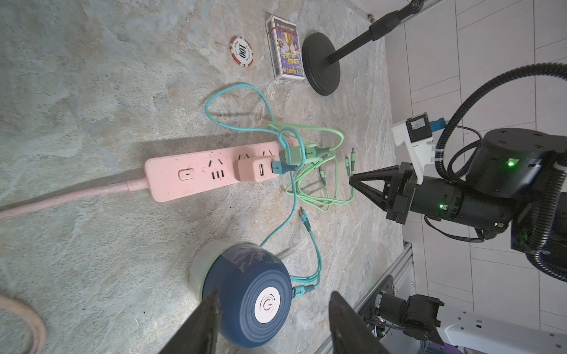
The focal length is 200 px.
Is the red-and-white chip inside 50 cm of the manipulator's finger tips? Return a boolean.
true
